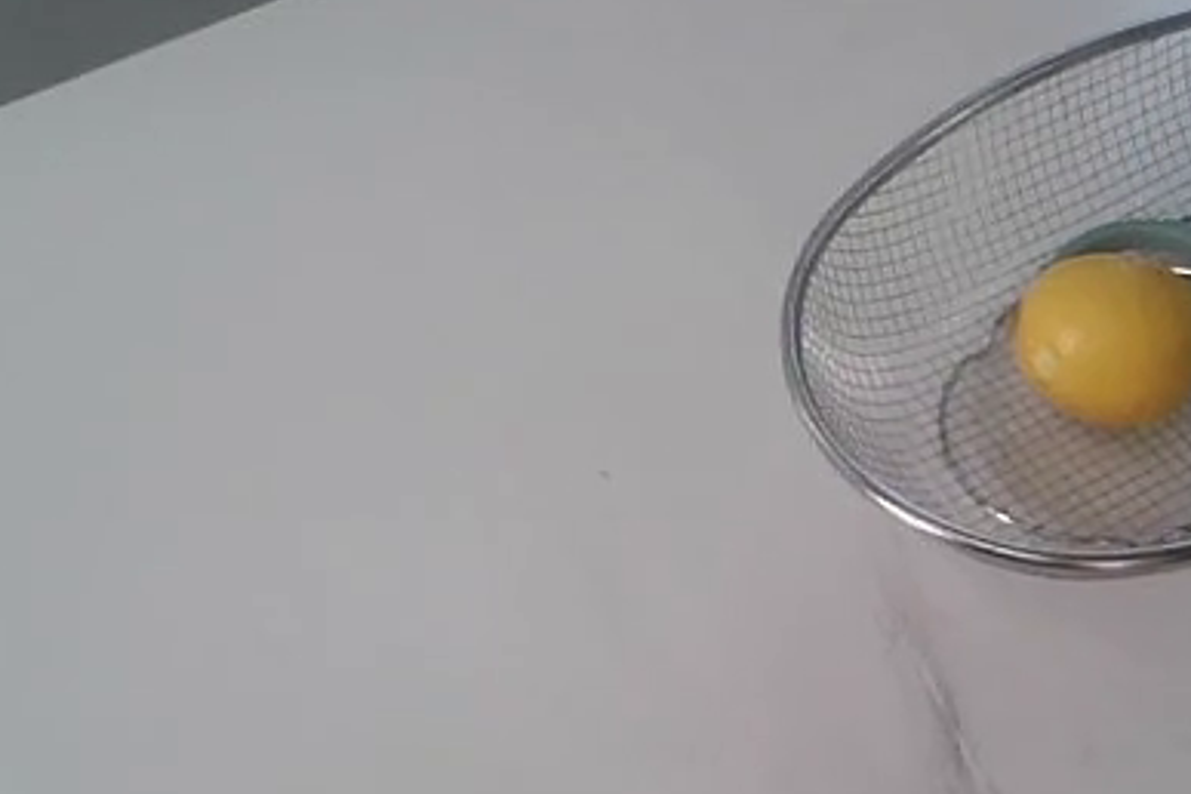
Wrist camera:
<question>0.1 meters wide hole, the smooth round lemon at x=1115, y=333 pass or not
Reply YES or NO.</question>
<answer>YES</answer>
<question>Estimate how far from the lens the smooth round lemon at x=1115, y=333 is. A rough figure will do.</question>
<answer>I'd say 48 centimeters.</answer>
